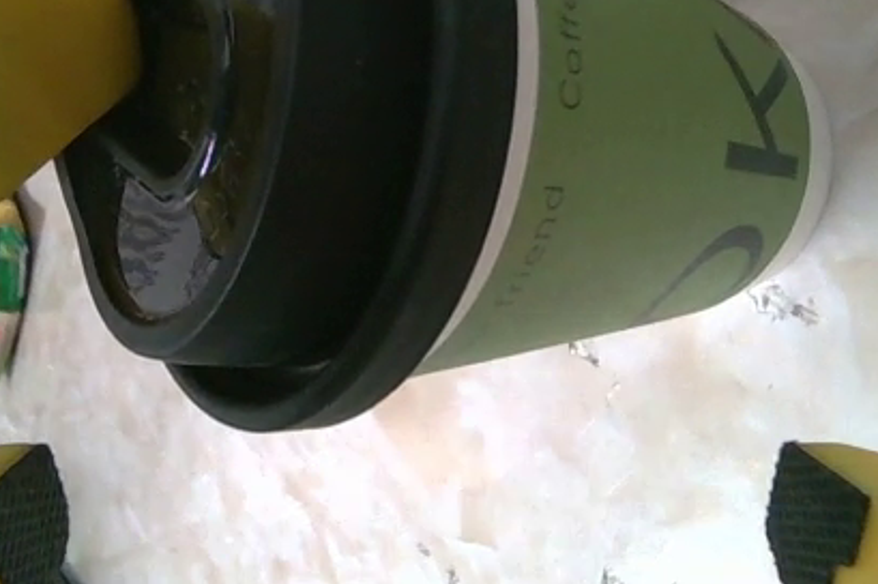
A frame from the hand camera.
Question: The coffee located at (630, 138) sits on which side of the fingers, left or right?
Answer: Right.

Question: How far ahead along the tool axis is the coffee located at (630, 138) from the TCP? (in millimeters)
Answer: The coffee located at (630, 138): 26 millimeters.

